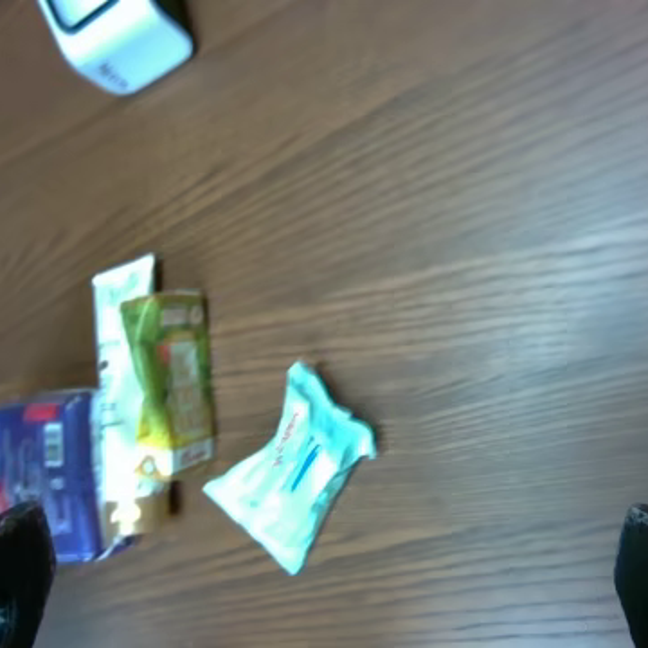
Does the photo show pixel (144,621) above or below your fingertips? below
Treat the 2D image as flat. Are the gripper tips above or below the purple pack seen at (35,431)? below
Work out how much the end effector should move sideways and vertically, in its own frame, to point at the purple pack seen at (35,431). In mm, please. left: 240 millimeters and down: 202 millimeters
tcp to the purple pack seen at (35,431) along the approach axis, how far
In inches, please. 12.4 inches
